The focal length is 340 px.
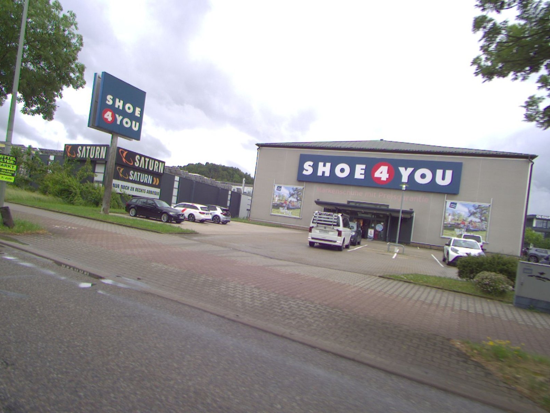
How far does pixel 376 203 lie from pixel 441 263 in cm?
2026

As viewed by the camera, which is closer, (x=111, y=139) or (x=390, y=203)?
(x=111, y=139)

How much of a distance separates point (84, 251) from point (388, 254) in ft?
58.3

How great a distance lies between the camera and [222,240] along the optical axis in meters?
16.1

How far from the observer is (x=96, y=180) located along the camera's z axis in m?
36.1

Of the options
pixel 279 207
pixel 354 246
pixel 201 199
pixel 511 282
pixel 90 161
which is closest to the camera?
pixel 511 282

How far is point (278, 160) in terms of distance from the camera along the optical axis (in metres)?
44.8

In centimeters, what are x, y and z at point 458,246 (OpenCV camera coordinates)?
(1000, 212, 1906)

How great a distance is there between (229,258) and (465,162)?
114 ft

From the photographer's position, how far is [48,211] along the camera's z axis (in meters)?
19.1

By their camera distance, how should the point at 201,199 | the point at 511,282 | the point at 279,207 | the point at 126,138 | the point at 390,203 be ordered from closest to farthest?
the point at 511,282
the point at 126,138
the point at 390,203
the point at 279,207
the point at 201,199

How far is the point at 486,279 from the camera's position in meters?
9.63

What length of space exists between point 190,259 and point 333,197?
3389 centimetres

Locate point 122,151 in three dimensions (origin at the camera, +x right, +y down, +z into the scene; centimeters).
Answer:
(-1617, -560, 3543)

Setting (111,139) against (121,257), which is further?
(111,139)

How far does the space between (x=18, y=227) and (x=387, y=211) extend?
31266 mm

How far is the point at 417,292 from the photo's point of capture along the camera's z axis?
8.77 m

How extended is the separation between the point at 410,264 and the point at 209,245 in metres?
9.72

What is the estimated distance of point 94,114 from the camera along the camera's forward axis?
19.1m

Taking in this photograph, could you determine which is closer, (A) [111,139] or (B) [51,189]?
(A) [111,139]

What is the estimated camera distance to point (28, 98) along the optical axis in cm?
1543

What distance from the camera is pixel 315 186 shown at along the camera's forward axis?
42729mm

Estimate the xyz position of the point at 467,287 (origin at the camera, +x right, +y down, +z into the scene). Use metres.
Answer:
(5.45, 2.23, 9.87)
